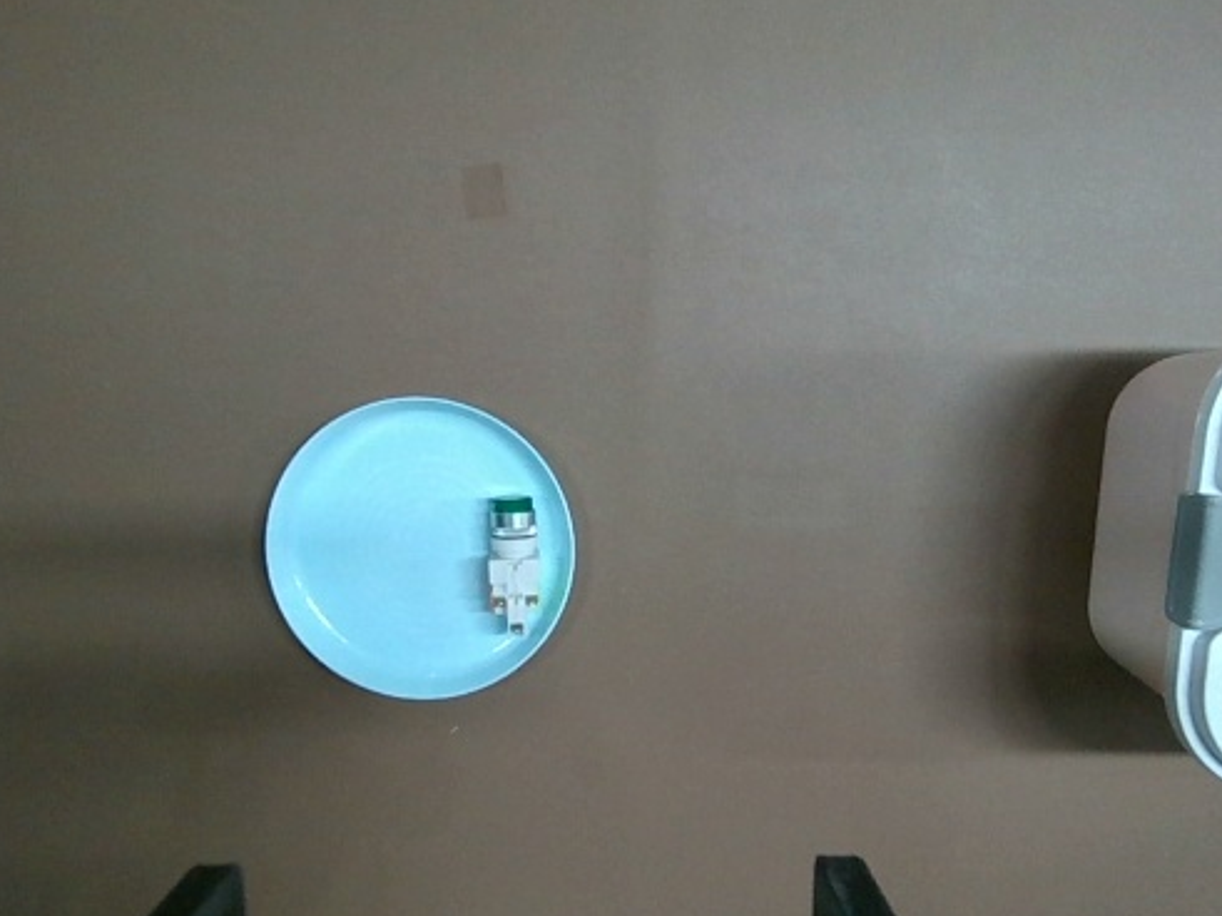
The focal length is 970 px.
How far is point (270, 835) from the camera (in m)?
0.622
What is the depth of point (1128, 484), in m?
0.546
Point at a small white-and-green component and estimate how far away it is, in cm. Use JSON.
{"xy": [506, 566], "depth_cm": 56.4}
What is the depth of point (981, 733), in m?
0.622
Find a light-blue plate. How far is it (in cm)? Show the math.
Pixel: (352, 596)
Edge pixels: (265, 548), (576, 548)
Size in pixels = 576 - 265 = 311 px
Physical size ≈ 18.8 cm
Depth = focal length · physical size / size in pixels = 970 · 18.8 / 311 = 58.6 cm
